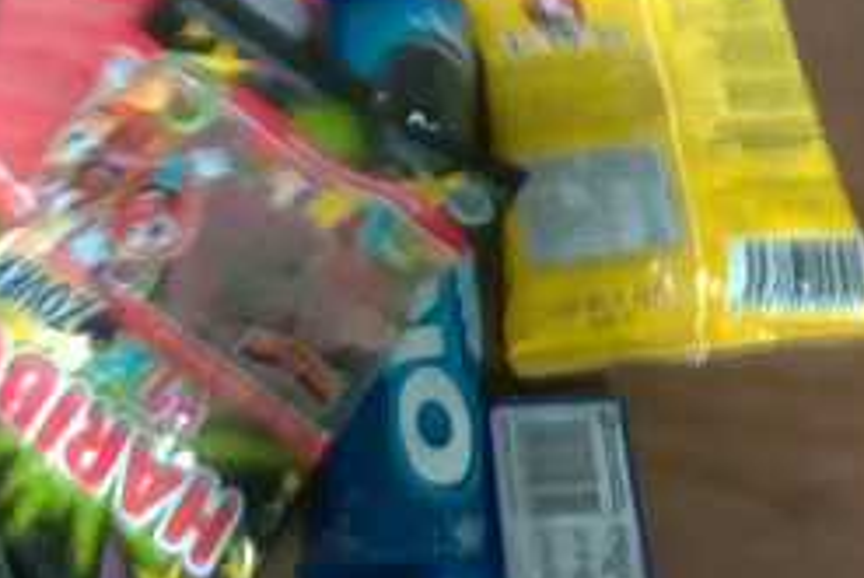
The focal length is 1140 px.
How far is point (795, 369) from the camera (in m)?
0.332
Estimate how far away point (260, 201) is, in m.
0.295
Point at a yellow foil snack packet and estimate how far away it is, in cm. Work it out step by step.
Location: (687, 250)
Endpoints: (496, 137), (806, 83)
Span in pixels = √((806 - 496)² + (137 - 83)²) = 315 px
Physical span ≈ 9.5 cm
Depth = focal length · physical span / span in pixels = 1140 · 9.5 / 315 = 34.4 cm
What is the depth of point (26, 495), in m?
0.297
